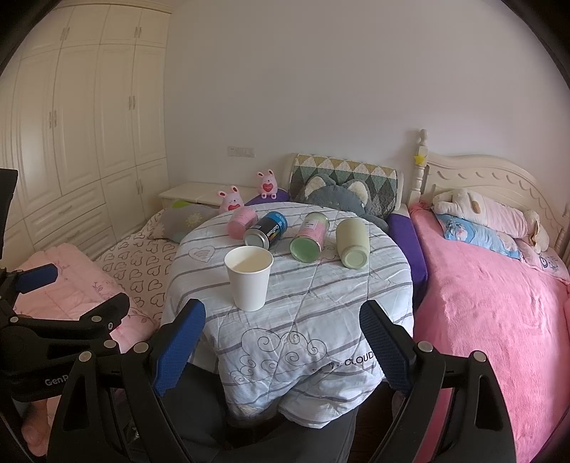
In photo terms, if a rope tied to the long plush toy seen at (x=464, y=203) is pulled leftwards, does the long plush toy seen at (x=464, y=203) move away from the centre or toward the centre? Toward the centre
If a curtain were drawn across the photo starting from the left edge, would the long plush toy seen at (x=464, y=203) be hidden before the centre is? No
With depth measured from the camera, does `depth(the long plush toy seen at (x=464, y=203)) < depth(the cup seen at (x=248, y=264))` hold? No
